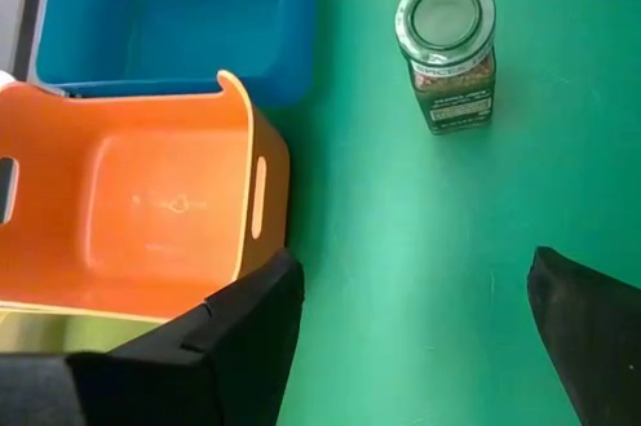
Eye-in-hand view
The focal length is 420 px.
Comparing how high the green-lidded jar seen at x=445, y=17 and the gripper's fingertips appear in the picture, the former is higher.
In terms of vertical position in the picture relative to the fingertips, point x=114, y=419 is further down.
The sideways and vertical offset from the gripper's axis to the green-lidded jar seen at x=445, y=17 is 2.0 centimetres right and 6.8 centimetres up.
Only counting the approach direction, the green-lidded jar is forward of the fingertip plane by 10.4 centimetres.
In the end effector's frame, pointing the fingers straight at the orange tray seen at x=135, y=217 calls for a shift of 20.1 centimetres left and 7.1 centimetres down.
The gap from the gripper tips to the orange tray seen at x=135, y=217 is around 29.7 centimetres.
